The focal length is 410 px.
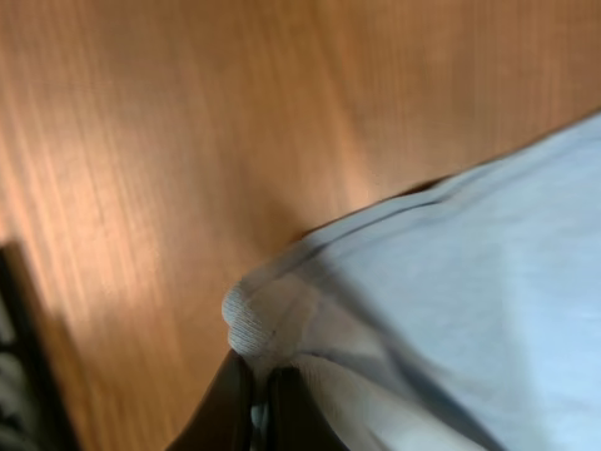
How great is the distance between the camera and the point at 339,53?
0.20 m

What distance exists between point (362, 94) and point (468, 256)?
0.10 m

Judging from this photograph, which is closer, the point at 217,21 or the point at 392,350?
the point at 217,21

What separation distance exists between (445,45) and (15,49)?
0.686 feet

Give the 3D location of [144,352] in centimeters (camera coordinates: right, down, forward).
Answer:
(-9.3, 7.5, 23.3)

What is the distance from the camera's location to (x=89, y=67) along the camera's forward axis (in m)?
0.19

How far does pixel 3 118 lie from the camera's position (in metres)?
0.20

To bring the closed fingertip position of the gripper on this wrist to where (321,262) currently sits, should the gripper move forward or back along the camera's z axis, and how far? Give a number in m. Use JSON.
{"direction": "forward", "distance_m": 0.125}

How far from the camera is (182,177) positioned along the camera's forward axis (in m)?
0.21

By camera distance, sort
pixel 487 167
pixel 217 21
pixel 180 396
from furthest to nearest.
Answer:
pixel 180 396 > pixel 487 167 > pixel 217 21

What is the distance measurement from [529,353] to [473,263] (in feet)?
0.21

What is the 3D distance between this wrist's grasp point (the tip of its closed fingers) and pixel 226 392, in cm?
2.5

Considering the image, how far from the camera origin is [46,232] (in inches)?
8.34

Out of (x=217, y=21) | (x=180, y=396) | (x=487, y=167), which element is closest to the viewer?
(x=217, y=21)

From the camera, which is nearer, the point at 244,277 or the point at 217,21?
the point at 217,21

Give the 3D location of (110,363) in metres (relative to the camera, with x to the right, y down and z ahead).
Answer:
(-0.114, 0.083, 0.234)

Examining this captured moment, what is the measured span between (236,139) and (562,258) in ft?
0.59

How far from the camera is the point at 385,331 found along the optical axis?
22.8cm

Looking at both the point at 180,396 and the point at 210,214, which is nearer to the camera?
the point at 210,214

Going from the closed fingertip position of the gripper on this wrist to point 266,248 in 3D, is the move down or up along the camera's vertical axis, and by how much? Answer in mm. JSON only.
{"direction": "up", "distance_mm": 21}

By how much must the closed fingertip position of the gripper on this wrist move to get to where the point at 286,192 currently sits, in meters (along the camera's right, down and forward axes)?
(0.002, -0.051, 0.118)

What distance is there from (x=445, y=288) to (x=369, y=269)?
0.135ft

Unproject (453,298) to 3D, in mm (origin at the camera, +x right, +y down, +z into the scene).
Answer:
(81, 39, 225)

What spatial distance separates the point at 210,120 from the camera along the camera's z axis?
0.20 meters

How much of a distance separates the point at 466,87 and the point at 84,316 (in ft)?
0.78

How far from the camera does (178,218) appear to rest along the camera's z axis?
21.4cm

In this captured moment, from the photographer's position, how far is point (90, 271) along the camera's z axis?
21.9 cm
